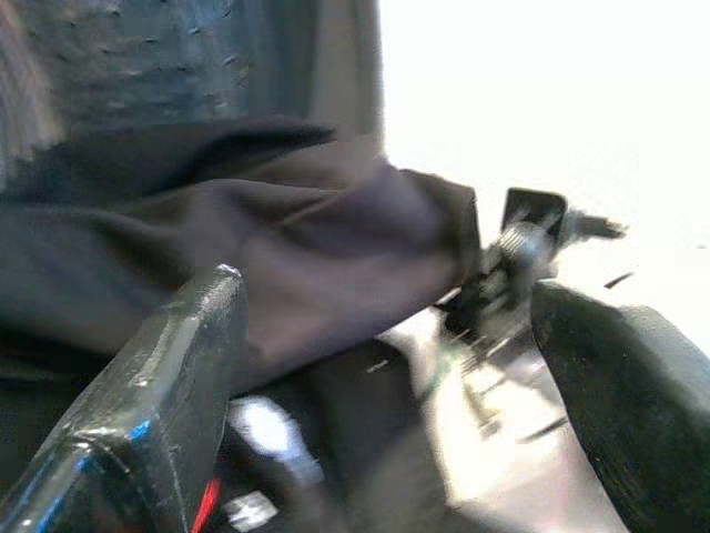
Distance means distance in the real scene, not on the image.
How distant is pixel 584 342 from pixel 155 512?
0.239 feet

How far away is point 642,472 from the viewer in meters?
0.064

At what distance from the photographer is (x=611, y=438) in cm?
7.1

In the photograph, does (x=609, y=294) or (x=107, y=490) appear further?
(x=609, y=294)

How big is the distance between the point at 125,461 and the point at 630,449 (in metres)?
0.071

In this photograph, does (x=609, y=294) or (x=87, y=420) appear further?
(x=609, y=294)

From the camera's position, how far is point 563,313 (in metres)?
0.086

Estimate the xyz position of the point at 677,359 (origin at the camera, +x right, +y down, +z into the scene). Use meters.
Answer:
(0.045, 0.014, 0.063)

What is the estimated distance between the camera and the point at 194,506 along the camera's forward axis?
0.235 ft

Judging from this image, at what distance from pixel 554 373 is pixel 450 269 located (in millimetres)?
155

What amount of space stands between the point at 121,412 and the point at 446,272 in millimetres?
204

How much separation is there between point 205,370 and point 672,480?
7.1cm

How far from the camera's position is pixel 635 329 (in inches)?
2.69

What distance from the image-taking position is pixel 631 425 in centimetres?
6.6

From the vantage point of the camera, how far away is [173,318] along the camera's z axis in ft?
0.231

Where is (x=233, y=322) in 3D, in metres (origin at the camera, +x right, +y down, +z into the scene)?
(-0.025, 0.012, 0.089)

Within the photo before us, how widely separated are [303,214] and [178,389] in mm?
139

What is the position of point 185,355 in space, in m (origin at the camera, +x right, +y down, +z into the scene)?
(-0.026, 0.014, 0.066)

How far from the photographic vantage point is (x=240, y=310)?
0.094m

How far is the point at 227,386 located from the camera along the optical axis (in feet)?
0.291

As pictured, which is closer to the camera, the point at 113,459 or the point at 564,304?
the point at 113,459
